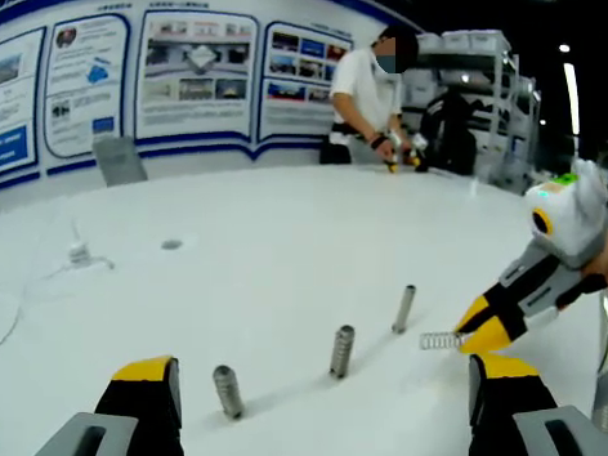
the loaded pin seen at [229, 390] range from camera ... 158 millimetres
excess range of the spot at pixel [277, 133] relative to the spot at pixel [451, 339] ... 2084 millimetres
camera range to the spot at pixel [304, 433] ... 166 millimetres
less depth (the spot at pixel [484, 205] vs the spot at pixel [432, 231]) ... the spot at pixel [432, 231]
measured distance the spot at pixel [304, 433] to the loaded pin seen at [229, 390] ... 69 millimetres
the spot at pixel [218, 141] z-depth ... 2046 millimetres
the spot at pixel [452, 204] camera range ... 804 millimetres
